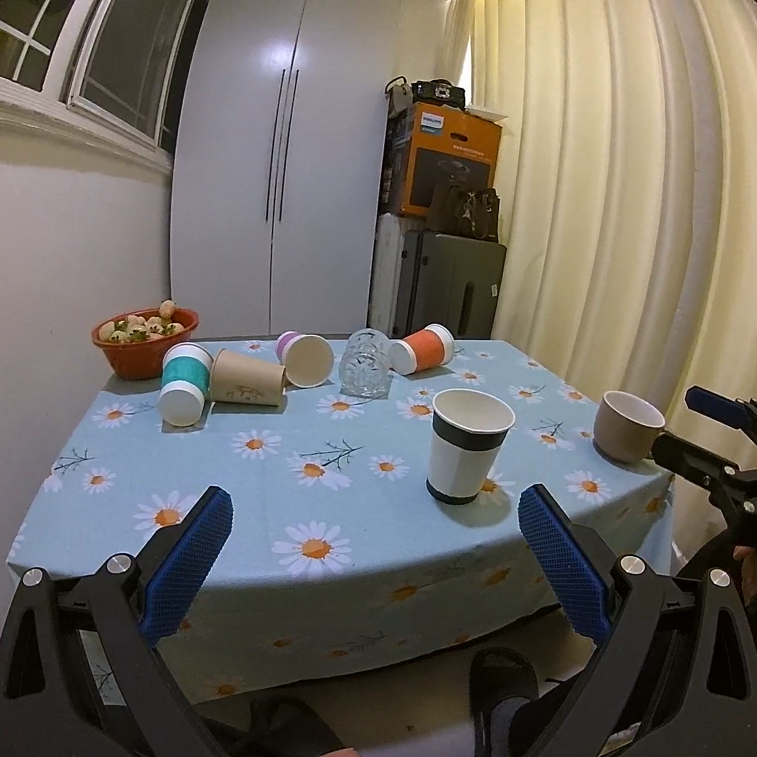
Splitting the picture with one vertical line so the teal-banded cup at (187, 364) and the tan mug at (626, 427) land on different sides, which side gets the tan mug: left or right? Answer: right
If you covered the half of the photo that does show the teal-banded cup at (187, 364), which half would stay visible, left or right? Answer: right
Which way should a virtual pan shift the view, left or right, so that the tan mug drifts toward the edge? Answer: left
